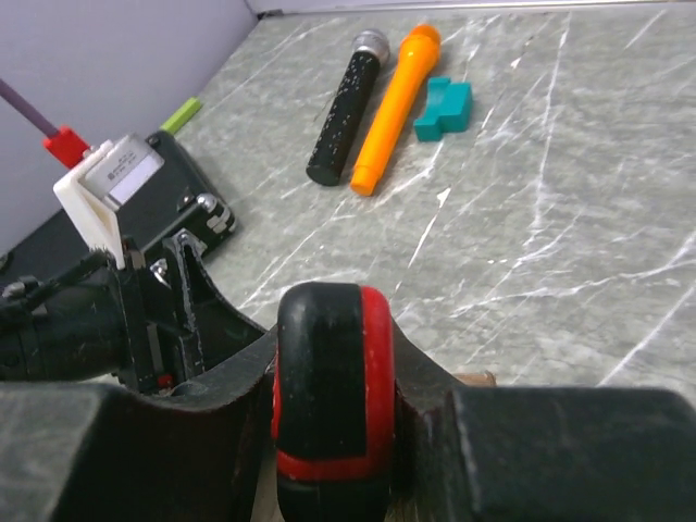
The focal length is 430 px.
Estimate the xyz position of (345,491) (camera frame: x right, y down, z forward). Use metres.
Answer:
(-0.002, 0.039, 0.072)

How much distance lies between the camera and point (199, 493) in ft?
0.18

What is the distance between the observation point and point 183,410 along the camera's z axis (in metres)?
0.04

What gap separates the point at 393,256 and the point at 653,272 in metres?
0.21

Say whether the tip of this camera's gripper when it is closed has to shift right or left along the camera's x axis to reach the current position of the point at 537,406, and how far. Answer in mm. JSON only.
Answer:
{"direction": "right", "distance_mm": 19}

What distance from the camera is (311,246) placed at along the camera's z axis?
1.508ft

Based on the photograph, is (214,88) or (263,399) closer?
(263,399)

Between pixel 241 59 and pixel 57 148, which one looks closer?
pixel 57 148

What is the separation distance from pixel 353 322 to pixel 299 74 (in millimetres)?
639

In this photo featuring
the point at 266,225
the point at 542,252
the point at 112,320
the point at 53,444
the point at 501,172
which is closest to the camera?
the point at 53,444

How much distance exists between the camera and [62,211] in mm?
566

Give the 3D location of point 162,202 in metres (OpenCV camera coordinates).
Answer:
(-0.223, -0.064, 0.491)

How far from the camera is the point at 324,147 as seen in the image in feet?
1.57

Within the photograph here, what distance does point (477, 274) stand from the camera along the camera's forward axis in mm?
373

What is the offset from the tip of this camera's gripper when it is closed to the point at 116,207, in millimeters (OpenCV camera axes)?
(-125, -46, 82)

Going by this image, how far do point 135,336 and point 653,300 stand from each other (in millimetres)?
349

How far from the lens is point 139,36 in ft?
2.18

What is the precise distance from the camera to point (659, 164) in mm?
363

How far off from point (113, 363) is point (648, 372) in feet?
1.12

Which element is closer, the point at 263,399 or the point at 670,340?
the point at 263,399

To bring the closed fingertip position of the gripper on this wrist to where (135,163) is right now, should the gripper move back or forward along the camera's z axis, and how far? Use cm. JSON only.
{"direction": "forward", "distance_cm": 8.7}

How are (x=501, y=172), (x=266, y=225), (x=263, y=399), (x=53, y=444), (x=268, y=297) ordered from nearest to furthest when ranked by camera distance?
(x=53, y=444) → (x=263, y=399) → (x=501, y=172) → (x=268, y=297) → (x=266, y=225)

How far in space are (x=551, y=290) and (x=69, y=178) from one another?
1.112 feet

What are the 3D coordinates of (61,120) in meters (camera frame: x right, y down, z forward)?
(-0.424, -0.199, 0.609)

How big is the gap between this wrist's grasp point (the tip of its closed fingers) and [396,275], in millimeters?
257

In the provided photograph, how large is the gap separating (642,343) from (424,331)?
0.16 m

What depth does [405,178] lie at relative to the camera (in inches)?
18.07
